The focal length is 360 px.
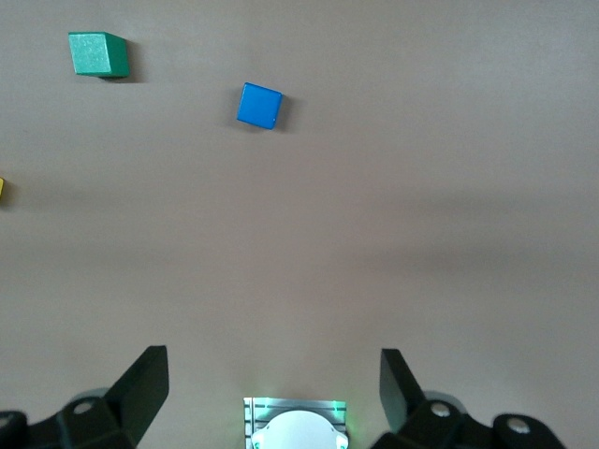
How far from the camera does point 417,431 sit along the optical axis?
95 millimetres

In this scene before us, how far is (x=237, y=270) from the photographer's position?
1.985 feet

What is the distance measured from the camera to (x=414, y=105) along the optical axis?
51.7 cm

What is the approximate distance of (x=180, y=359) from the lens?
66.3cm

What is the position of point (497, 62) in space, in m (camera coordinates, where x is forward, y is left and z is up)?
(0.497, -0.271, 0.227)

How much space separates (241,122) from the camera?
1.739 feet

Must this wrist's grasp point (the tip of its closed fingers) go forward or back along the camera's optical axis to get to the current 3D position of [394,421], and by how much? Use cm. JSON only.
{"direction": "back", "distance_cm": 3.9}

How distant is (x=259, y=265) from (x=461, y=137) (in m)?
0.369

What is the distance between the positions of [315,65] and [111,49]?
269 mm

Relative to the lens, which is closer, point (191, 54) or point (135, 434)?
point (135, 434)

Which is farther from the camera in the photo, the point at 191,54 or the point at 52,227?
the point at 52,227

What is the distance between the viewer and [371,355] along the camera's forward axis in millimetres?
651

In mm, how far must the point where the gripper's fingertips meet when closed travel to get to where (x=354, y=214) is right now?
424

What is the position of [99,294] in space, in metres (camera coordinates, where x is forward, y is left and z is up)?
(0.625, 0.352, -0.119)

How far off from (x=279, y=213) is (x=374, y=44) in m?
0.278

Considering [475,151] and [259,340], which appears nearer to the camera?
[475,151]

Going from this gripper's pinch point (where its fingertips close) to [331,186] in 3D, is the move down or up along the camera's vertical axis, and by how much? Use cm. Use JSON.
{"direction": "up", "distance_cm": 12.0}

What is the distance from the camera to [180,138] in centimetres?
54.0

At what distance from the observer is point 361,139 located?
1.752 feet

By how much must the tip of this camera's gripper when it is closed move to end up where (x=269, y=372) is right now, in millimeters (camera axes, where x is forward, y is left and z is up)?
(504, 50, -212)

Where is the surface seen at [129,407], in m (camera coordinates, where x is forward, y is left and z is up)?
(0.116, 0.056, -0.059)

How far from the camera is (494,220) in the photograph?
56.7 cm

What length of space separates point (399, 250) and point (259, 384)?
0.362 m

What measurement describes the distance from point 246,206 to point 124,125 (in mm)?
217

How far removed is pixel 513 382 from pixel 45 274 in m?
0.857

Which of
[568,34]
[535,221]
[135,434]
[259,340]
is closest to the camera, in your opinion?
[135,434]

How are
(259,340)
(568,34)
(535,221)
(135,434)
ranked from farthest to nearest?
1. (259,340)
2. (535,221)
3. (568,34)
4. (135,434)
